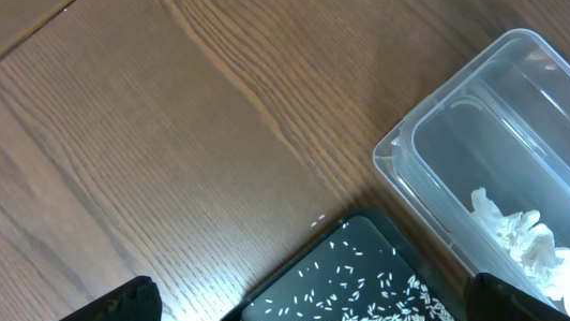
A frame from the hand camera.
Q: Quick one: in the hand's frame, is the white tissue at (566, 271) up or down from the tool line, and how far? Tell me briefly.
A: Go 13.6 centimeters down.
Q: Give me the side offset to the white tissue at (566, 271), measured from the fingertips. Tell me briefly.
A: 22.2 centimeters right, more or less.
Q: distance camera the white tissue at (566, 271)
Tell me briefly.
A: 29.7 centimeters from the camera.
